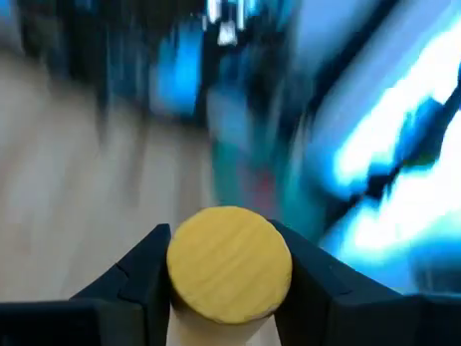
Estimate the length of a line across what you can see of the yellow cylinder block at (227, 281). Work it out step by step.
Real size ≈ 2.9 cm
Endpoints: (174, 291), (292, 270)
Size in the image = √((292 − 174)² + (291 − 270)²) = 120 px
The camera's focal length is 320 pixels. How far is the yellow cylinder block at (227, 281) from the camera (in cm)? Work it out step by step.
Depth = focal length × real size / size in the image = 320 × 2.9 / 120 = 7.7 cm
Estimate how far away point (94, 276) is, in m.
0.28
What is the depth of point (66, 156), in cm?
37.2
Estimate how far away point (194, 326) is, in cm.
8.0
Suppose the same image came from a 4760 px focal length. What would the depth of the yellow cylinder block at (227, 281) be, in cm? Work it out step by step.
Depth = focal length × real size / size in the image = 4760 × 2.9 / 120 = 115.0 cm
